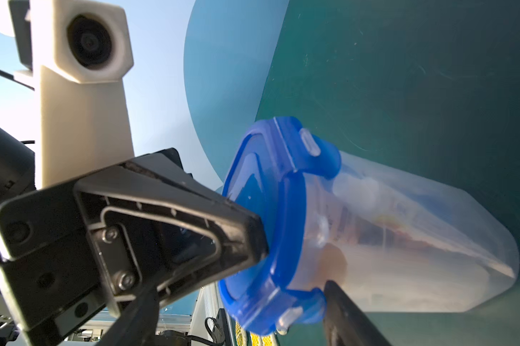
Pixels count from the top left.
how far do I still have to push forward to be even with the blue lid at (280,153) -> About 3.1 cm
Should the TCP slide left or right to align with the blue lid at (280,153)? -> Right
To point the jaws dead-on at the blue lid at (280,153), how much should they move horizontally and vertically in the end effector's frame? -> Right by 1.9 cm; up by 4.5 cm
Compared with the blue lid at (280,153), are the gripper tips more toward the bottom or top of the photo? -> Bottom
